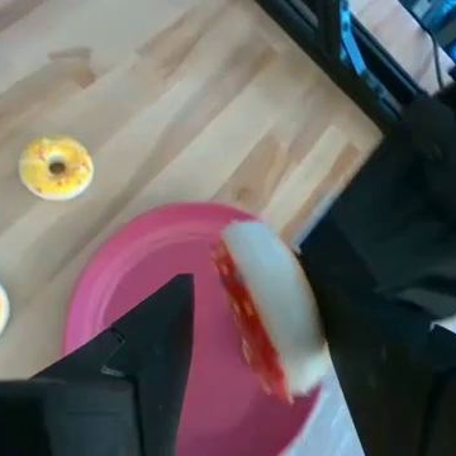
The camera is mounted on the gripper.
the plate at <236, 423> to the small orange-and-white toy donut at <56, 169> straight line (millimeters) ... 226
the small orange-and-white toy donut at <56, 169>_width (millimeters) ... 48
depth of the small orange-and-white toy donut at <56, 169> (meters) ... 0.294
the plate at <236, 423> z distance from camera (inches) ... 11.9
